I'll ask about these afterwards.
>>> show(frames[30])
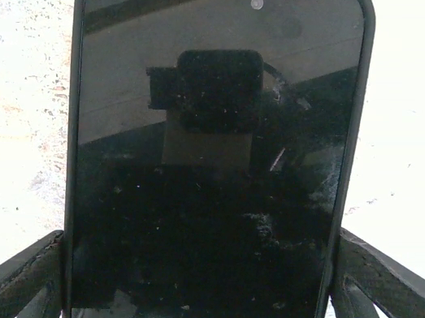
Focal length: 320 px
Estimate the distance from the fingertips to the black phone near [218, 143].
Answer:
3.3 cm
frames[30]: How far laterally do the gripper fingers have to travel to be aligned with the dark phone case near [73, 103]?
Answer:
3.3 cm to the left
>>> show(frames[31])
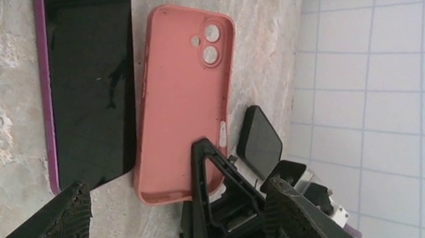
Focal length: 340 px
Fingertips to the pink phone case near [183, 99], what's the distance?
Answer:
16.7 cm
